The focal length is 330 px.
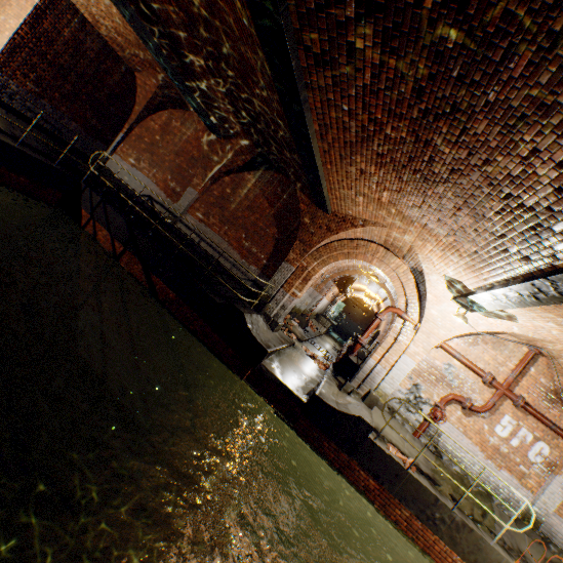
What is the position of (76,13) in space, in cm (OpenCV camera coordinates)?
(-656, -858, 1020)

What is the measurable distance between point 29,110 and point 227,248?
26.5 ft

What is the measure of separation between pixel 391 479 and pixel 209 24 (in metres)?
10.8

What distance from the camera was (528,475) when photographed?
9.62 m

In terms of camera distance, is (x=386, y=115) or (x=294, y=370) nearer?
(x=386, y=115)

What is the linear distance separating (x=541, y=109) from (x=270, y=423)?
887 centimetres

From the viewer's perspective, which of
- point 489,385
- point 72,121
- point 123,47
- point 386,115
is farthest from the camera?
point 72,121

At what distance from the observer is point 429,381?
412 inches

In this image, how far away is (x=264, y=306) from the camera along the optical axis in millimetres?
11308

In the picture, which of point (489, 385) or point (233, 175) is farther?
point (233, 175)

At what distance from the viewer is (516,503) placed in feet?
31.5

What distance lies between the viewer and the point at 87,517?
24.7 feet

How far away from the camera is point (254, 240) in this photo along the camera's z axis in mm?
12311

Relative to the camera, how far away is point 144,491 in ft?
28.6

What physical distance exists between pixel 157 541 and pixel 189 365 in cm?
414

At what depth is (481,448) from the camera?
9.95 metres

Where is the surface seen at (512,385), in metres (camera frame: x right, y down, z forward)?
(6.91, 3.08, 9.96)

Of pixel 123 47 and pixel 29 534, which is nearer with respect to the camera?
pixel 29 534

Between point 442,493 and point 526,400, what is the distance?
3.85 meters

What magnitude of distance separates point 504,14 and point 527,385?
414 inches

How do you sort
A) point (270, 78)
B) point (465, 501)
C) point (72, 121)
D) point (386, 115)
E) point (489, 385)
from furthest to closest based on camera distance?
point (72, 121), point (489, 385), point (465, 501), point (270, 78), point (386, 115)

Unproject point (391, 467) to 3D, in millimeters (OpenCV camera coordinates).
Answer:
(2725, 4596, 8325)

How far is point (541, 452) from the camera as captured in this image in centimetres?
961
